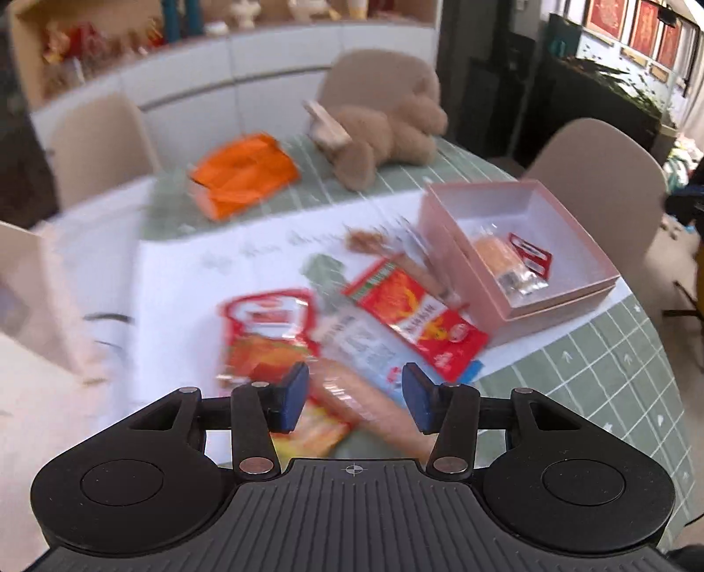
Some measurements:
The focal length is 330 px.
Given the surface at [473, 60] and the surface at [205, 383], return the one farther from the camera.

The surface at [473, 60].

Given the surface at [304, 91] and the surface at [302, 245], return the one farther from the camera.

The surface at [304, 91].

Given the surface at [230, 377] and the surface at [240, 301], return the one farther from the camera.

The surface at [240, 301].

Give me the range from the camera to the surface at [417, 276].

35.3 centimeters.

How much distance lies between the surface at [302, 245] and the surface at [304, 91], point to point?

102.0 centimeters.

I want to know how far the surface at [240, 301] is from the surface at [205, 383].

9.3 centimeters.

